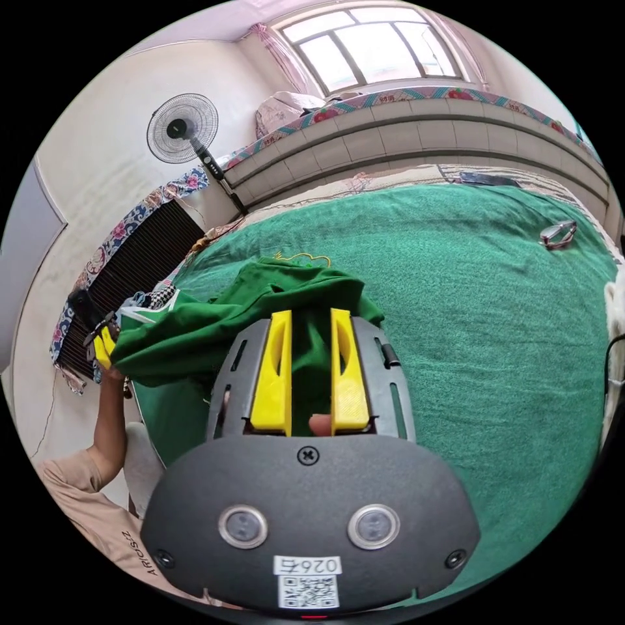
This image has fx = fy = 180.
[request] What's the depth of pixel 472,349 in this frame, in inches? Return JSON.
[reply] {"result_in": 6.5}
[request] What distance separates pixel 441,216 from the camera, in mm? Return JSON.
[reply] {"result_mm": 287}
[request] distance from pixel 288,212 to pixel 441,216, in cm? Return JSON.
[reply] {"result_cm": 48.0}
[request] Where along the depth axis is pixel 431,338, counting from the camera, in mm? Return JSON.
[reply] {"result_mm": 195}
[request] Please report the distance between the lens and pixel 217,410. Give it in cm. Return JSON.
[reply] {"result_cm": 6.2}
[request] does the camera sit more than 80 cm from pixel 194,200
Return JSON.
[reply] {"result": true}
